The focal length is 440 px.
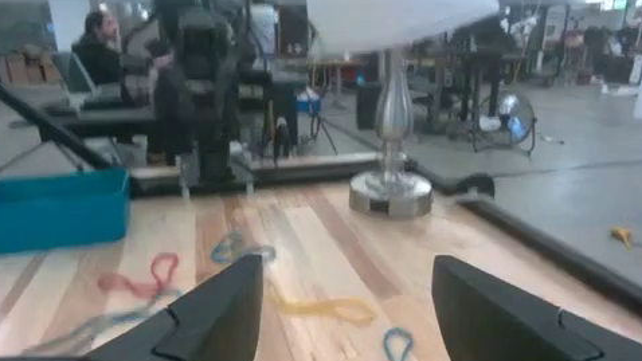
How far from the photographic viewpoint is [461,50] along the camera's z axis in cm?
452.2

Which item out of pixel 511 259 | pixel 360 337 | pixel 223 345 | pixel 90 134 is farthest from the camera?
pixel 90 134

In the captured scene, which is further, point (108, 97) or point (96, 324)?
point (108, 97)

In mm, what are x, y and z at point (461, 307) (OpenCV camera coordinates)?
(29, 26, 90)

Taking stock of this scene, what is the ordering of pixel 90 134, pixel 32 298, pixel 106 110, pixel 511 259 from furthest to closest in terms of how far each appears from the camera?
pixel 106 110 → pixel 90 134 → pixel 511 259 → pixel 32 298

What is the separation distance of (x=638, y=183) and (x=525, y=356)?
4.180m

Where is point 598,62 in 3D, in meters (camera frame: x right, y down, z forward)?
(2.892, -1.232, 4.648)

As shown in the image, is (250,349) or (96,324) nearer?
(250,349)

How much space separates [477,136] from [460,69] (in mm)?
721

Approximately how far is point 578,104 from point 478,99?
3.636ft

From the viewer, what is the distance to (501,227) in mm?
602

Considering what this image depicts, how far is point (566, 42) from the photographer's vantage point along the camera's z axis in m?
4.626

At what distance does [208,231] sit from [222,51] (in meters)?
0.237

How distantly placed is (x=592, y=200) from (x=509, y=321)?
357.0 centimetres

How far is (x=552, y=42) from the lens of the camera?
4.631 metres

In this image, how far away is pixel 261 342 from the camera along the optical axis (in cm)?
37.1

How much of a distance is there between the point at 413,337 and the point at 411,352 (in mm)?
20

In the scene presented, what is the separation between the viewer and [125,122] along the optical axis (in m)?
1.118

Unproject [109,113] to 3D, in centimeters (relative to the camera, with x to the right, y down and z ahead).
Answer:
(-56.9, -18.0, 115.6)

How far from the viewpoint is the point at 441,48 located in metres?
4.592

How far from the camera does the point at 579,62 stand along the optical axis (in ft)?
15.308

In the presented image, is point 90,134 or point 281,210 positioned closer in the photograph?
point 281,210

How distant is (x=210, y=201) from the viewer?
2.293 ft
